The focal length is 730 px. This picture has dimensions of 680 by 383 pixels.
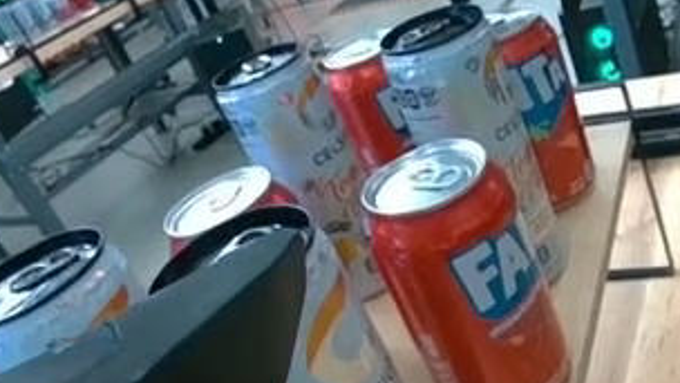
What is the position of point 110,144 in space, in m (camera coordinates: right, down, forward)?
(-1.139, -0.249, 3.937)

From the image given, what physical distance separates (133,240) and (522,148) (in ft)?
10.54

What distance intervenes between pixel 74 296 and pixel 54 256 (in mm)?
29

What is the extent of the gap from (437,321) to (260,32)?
3696 mm

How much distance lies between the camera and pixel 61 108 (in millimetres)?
3590

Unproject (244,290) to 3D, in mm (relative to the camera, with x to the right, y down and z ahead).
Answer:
(-11, 11, 88)

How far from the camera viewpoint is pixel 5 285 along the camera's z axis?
0.949ft

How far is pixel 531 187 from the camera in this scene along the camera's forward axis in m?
0.37

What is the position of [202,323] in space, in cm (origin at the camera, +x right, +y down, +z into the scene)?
(-1.4, 1.3, 7.9)

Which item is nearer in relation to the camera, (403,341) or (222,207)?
(222,207)

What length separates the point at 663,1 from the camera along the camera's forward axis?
2763 millimetres

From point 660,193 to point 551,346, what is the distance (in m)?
0.41

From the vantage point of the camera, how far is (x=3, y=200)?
386.4 cm

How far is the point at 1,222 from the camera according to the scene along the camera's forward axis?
11.788 feet

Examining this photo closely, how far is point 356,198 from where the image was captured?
42.8 cm

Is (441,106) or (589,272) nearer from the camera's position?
(441,106)

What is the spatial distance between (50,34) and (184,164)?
0.89m

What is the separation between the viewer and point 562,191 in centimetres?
44.5

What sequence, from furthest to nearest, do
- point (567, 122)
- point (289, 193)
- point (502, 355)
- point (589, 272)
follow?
point (567, 122)
point (589, 272)
point (289, 193)
point (502, 355)

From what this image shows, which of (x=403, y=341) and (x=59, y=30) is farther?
(x=59, y=30)

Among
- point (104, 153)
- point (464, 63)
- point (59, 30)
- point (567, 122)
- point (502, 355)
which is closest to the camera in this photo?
point (502, 355)

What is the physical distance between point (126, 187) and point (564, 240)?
151.10 inches

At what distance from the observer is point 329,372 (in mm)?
222
